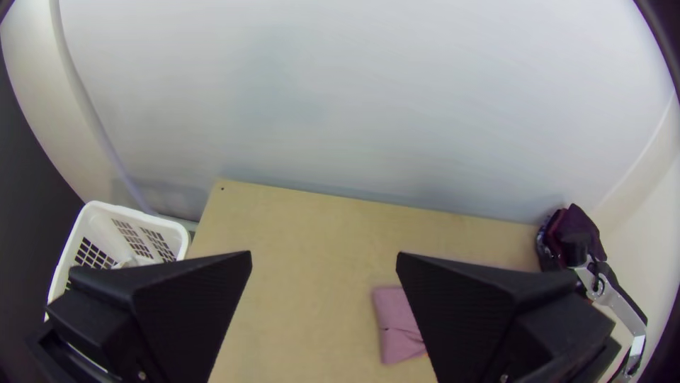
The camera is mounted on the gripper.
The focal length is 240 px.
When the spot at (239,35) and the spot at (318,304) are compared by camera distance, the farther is the spot at (318,304).
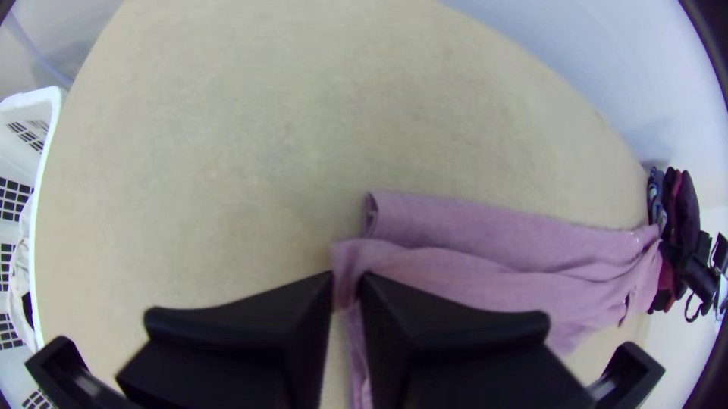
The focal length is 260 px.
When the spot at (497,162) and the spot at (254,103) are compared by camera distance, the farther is the spot at (497,162).
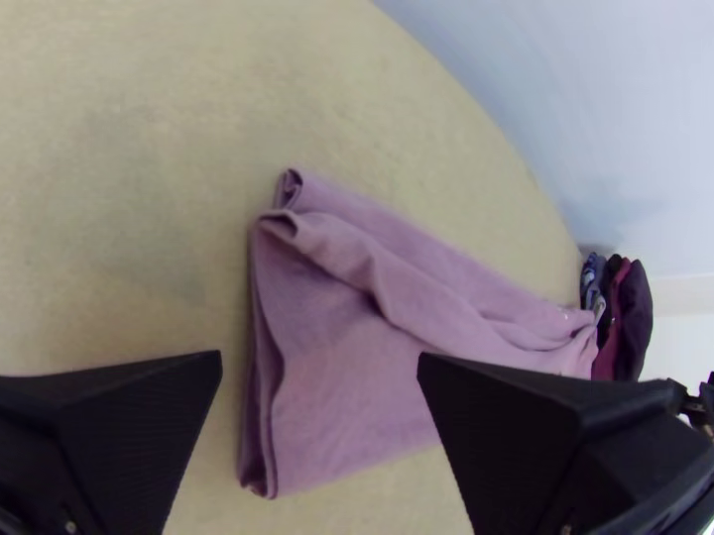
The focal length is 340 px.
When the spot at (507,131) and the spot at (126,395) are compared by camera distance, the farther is the spot at (507,131).
